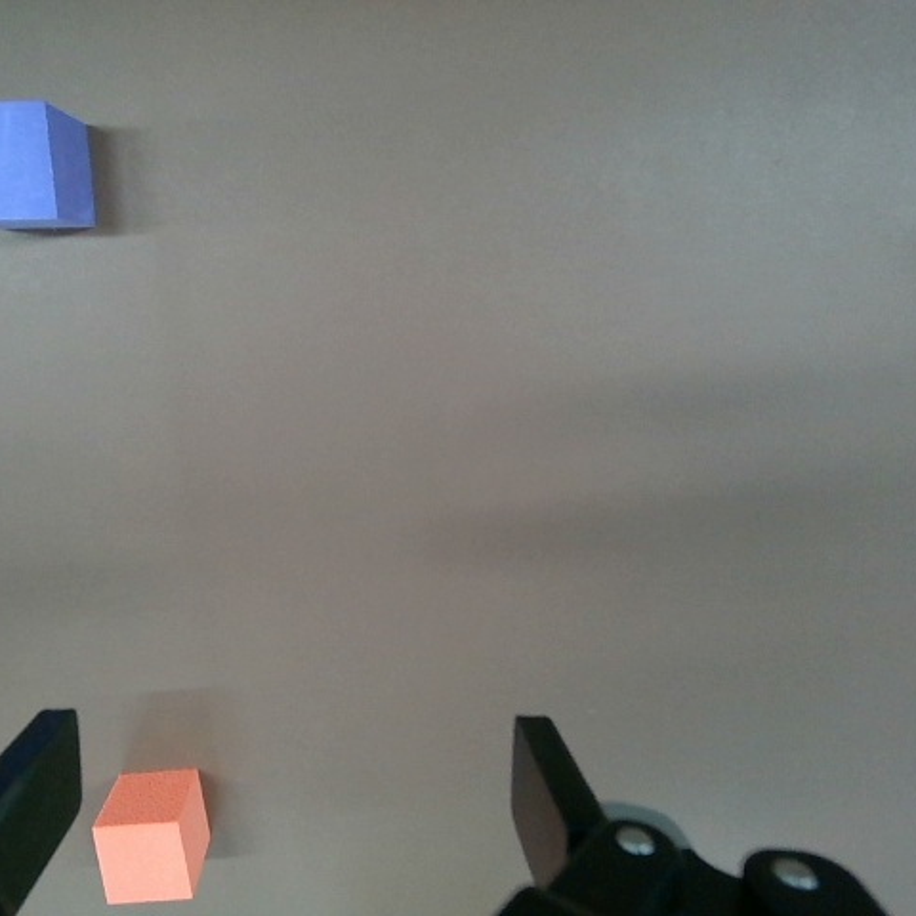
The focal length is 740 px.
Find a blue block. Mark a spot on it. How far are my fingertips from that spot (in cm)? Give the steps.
Where the fingertips would meet: at (303, 729), depth ≈ 16.4 cm
Blue block: at (14, 157), depth ≈ 39.4 cm
Forward = object depth − fingertip depth = 39.4 − 16.4 = 23.0 cm
Right of the fingertips ≈ -17.1 cm
Down from the fingertips ≈ -22.3 cm
Total distance = √(forward² + right² + down²) = √(23.0² + (-17.1)² + (-22.3)²) = 36.3 cm
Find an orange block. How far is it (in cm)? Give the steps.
Position in the image: (149, 829)
Edges: (94, 840), (208, 832)
Size in pixels = √((208 − 94)² + (840 − 832)²) = 114 px
Physical size ≈ 8.3 cm
Depth = focal length × physical size / size in pixels = 740 × 8.3 / 114 = 53.9 cm
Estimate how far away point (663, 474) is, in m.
0.496
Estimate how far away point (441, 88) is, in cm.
44.1
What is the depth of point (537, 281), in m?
0.467
